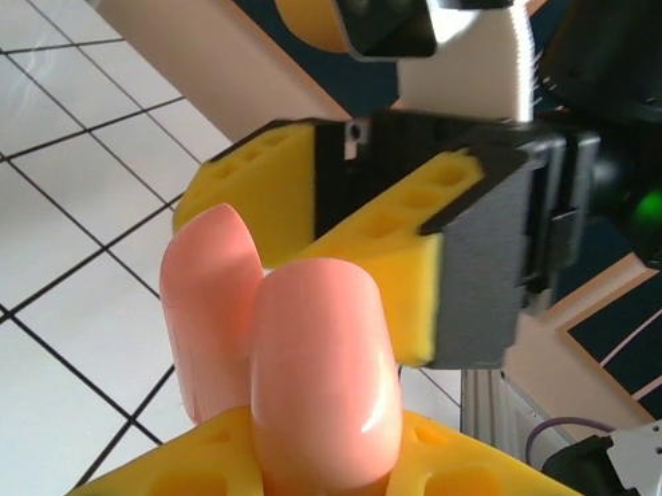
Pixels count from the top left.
- How far does point (485, 287) sit from point (111, 51)? Use inches.
- 23.7 in
- what depth is point (178, 111) at
Use inches.
- Maybe 24.4 in.
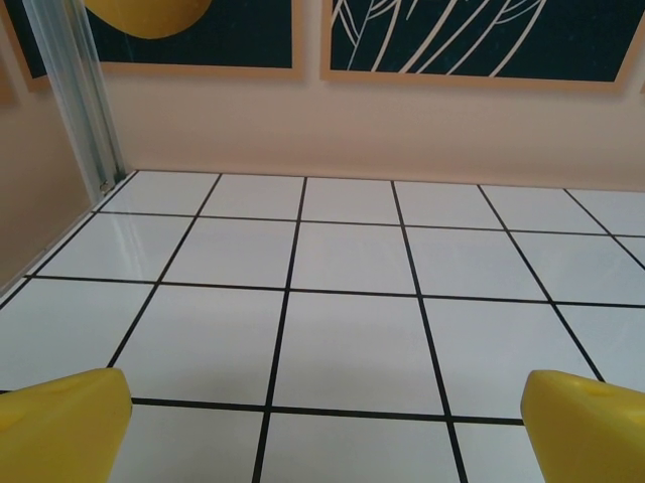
- How far does point (246, 226) sit from point (585, 323)? Use inches.
- 11.2 in
- what depth is point (58, 278) at
Use inches.
- Maybe 12.1 in.
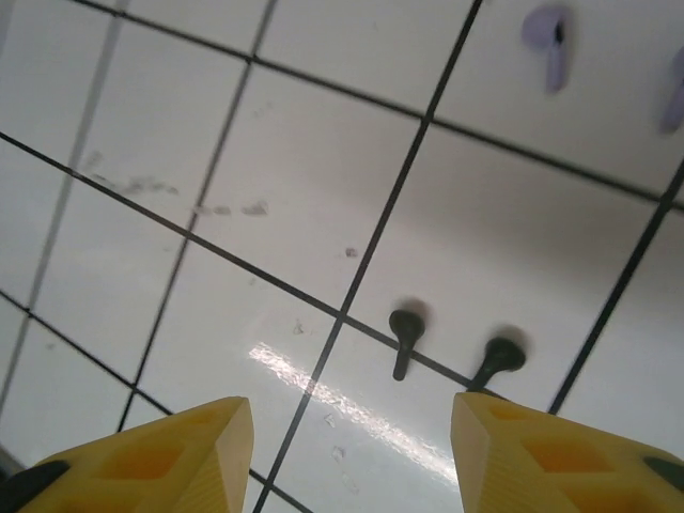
- How far does point (485, 273) sit from point (312, 229)? Use inches.
- 3.3 in
- what depth is point (189, 422) at
Use inches.
- Maybe 3.0 in.
